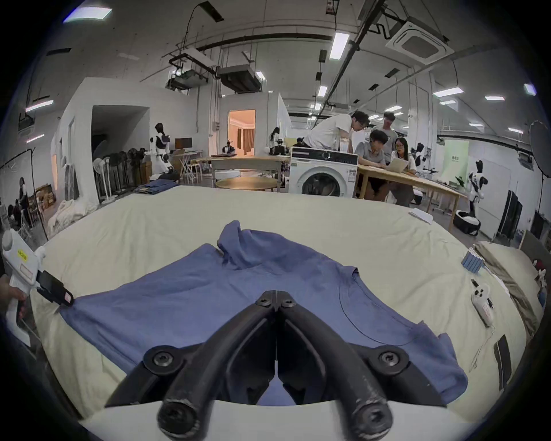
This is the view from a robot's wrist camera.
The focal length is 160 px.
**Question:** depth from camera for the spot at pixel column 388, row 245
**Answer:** 0.430 meters

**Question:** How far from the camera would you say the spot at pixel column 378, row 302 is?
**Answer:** 0.237 meters

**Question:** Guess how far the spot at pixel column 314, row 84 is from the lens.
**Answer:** 5.995 meters

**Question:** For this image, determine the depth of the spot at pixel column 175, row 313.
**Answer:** 0.211 meters

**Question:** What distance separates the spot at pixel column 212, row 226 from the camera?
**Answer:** 0.499 meters

